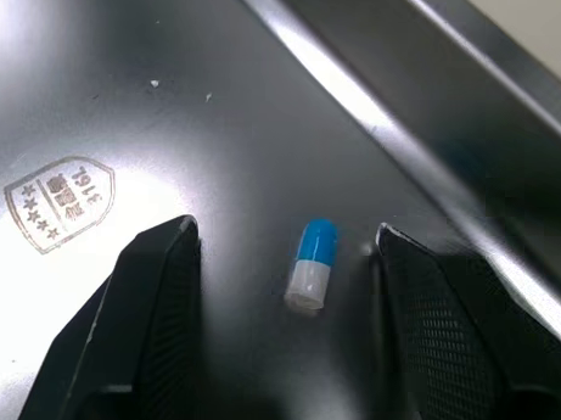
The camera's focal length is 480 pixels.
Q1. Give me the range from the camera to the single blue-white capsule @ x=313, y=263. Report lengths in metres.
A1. around 0.103 m

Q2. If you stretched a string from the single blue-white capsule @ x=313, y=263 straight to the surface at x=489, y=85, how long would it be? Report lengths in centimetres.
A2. around 5.4 cm

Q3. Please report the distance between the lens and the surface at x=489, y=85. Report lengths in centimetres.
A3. around 10.2 cm

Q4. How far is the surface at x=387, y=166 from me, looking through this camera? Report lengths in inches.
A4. around 4.7 in

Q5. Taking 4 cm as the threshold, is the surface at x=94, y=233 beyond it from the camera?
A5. yes

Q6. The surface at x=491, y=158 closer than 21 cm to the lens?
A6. yes

